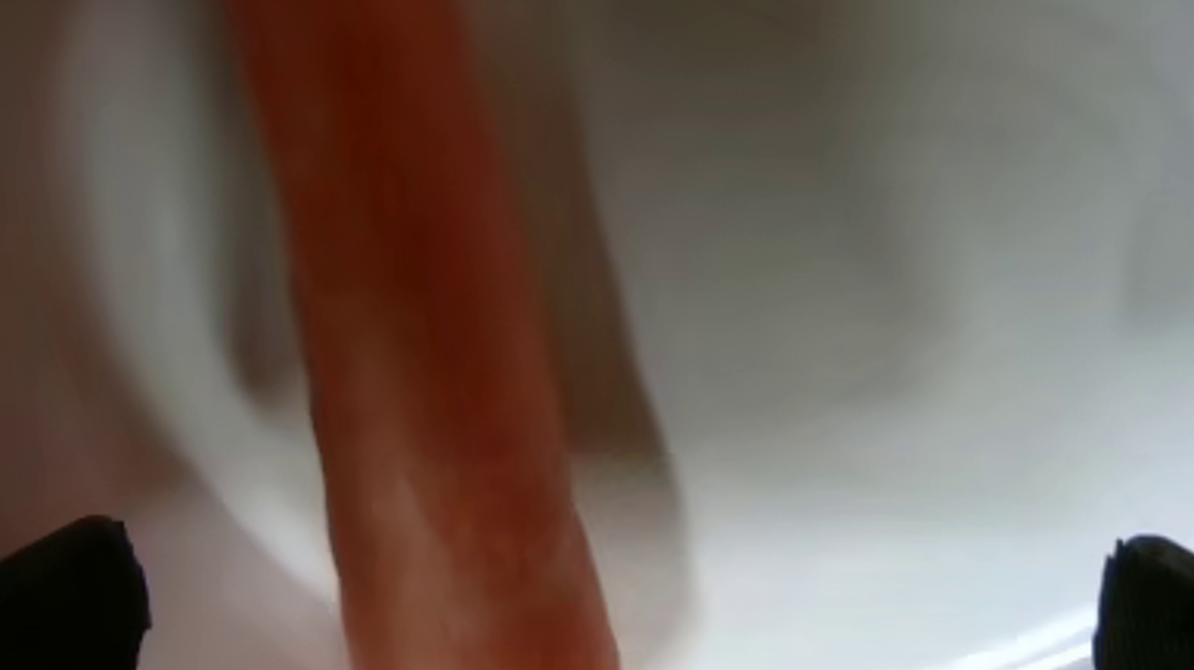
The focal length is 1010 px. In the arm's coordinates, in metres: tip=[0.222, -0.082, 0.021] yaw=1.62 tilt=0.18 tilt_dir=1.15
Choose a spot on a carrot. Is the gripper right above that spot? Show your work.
Carrot: at (485, 662)
Going straight down, the gripper lands at: (579, 393)
Error right in the image ≈ -0.013 m
Error up in the image ≈ -0.011 m
Image right, in the arm's axes = (cos(yaw), sin(yaw)) = (cos(1.62), sin(1.62)) = (-0.049, 0.999)
Image up, in the arm's axes = (-sin(yaw), cos(yaw)) = (-0.999, -0.049)
Move = error right · image right + error up · image up = -0.013 · (-0.049, 0.999) + (-0.011) · (-0.999, -0.049) = (0.012, -0.012) m
New position = tip + move = (0.222, -0.082) + (0.012, -0.012) = (0.234, -0.094) m
Length of the move = √(0.012² + (-0.012)²) = 0.017 m
Lined up (within 0.02 m)? 0.017 < 0.02, so yes
